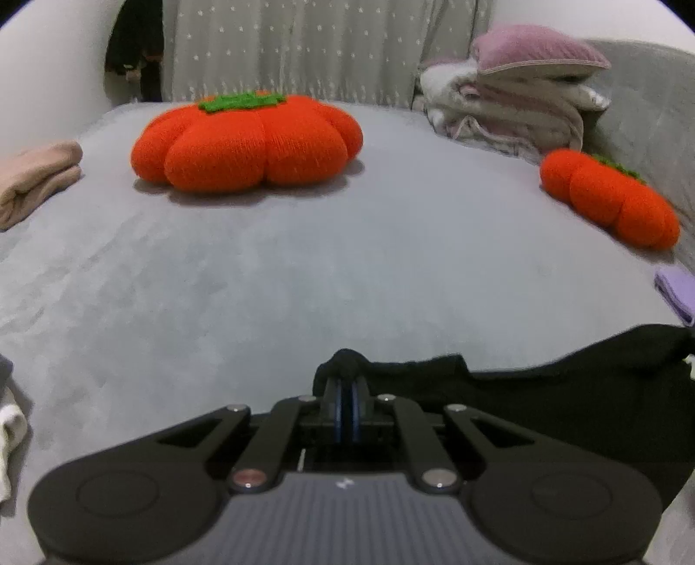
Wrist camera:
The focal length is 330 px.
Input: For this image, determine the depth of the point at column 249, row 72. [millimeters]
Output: 1732
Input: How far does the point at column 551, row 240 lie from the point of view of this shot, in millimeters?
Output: 412
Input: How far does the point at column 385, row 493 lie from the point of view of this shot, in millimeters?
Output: 57
